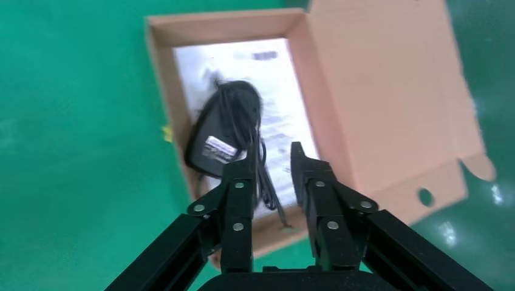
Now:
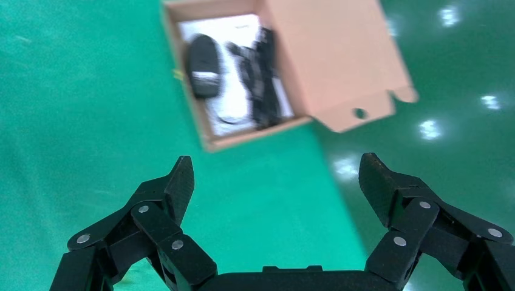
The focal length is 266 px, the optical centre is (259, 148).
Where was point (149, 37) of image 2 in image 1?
[124, 70]
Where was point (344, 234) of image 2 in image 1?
out of view
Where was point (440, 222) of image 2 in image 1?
on the gripper
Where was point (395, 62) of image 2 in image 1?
[468, 120]
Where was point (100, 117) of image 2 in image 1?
[31, 214]
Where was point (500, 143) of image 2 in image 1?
out of view
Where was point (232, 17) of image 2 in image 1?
[253, 41]
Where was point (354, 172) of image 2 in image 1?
hidden
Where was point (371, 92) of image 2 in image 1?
[439, 164]
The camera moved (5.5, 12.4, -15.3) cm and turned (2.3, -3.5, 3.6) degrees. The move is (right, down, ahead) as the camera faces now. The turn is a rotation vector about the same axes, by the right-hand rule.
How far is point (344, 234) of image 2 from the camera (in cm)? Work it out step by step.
Same point in image 1: out of view, so can't triangulate
Estimated depth: about 48.7 cm
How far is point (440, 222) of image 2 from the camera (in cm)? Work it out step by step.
Same point in image 1: it moves with the camera, so can't triangulate
Estimated depth: about 10.0 cm
